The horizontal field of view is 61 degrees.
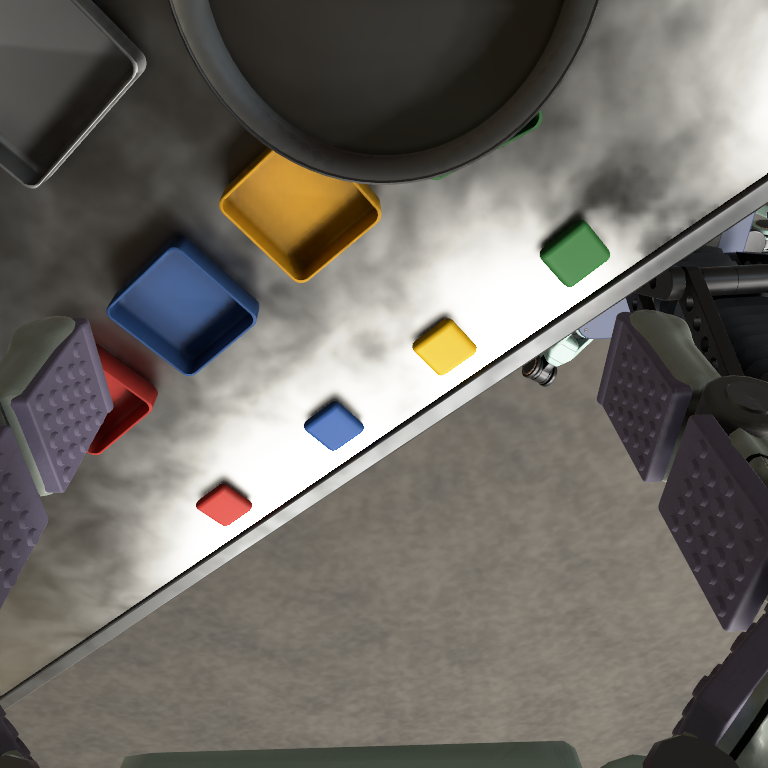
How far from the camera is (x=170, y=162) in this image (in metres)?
0.542

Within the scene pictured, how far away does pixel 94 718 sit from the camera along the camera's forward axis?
2.736m

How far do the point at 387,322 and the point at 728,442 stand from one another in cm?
54.6

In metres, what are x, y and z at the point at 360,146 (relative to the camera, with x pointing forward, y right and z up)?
(0.499, -0.018, 0.181)

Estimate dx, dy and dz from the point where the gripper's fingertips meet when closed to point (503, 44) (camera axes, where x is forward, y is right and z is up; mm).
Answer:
(325, 90, 235)

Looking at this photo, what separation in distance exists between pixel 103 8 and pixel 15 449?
489 millimetres

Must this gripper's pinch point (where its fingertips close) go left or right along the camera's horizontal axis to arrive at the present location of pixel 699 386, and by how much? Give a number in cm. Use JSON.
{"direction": "right", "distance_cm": 6.0}

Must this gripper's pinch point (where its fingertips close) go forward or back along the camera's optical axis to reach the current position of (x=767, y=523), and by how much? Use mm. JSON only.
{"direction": "back", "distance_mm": 52}

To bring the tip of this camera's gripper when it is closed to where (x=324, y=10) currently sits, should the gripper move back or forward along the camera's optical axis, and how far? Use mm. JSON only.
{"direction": "forward", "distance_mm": 320}

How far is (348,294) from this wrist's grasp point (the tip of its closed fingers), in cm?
48.8

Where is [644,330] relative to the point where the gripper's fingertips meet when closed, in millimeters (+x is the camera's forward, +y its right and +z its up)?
(-13, 56, 5)

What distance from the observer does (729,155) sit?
558mm

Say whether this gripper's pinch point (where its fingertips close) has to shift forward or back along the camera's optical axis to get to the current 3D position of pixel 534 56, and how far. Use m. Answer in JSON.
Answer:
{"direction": "forward", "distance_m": 0.327}

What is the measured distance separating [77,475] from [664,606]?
231.7cm

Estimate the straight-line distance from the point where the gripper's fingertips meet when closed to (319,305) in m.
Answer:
0.494

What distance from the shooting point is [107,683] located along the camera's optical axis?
2588 mm

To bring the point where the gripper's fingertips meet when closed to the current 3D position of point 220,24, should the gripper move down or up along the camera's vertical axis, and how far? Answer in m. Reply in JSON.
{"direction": "up", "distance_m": 0.250}

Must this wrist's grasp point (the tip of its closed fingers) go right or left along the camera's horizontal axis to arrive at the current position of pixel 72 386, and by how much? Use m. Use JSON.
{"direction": "left", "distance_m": 0.053}

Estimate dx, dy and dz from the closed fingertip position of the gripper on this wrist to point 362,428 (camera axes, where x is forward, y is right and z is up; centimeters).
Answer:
(56.3, -1.7, -5.3)

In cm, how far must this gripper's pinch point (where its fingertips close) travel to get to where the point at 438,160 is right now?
37.5
